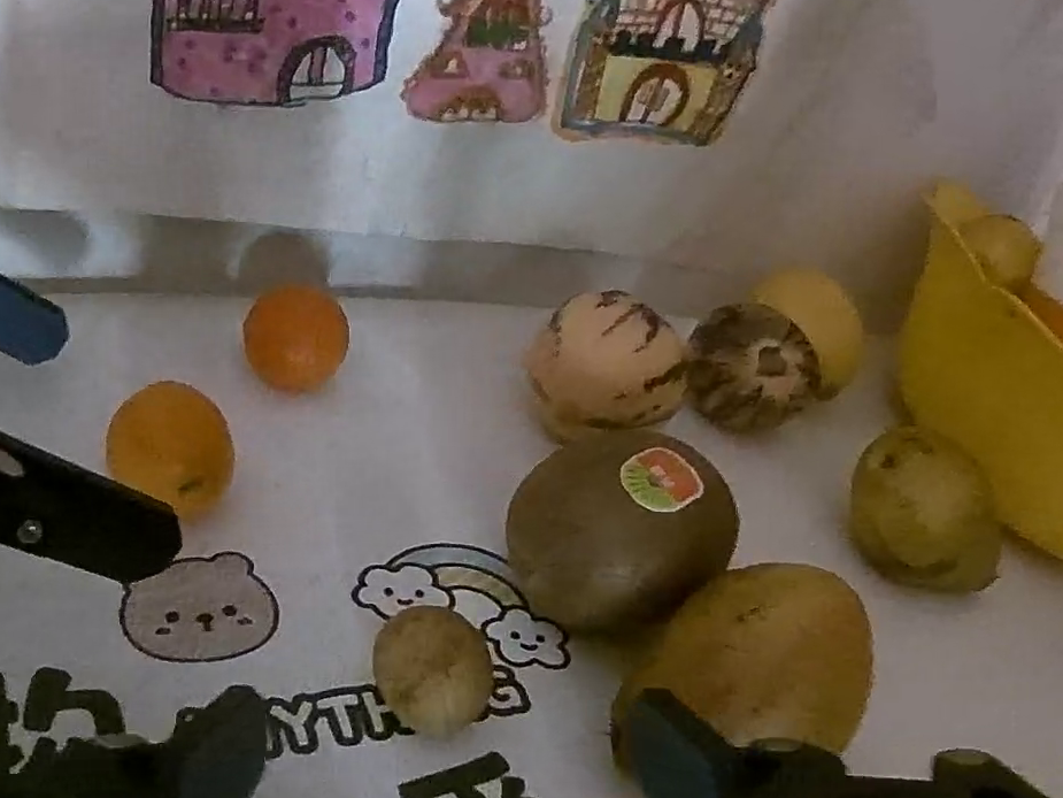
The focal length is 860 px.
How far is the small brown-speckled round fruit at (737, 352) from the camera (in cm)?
32.0
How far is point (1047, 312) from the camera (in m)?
0.297
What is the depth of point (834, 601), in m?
0.182
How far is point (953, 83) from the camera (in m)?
0.324
